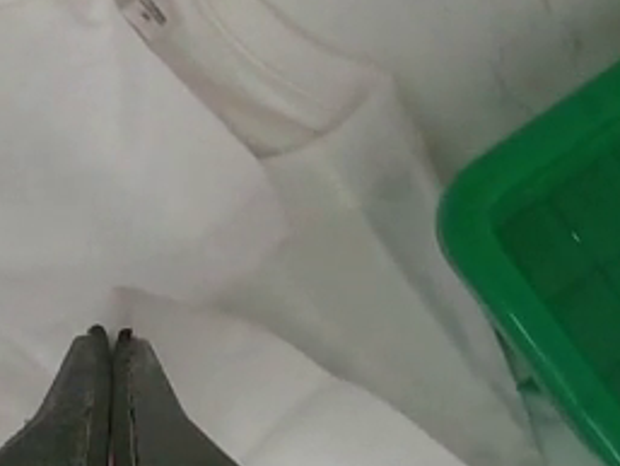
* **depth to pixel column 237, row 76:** 31.0 centimeters
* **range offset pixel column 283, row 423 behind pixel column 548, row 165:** 4.7 centimeters
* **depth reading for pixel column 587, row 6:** 32.3 centimeters
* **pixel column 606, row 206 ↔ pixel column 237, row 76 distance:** 12.2 centimeters
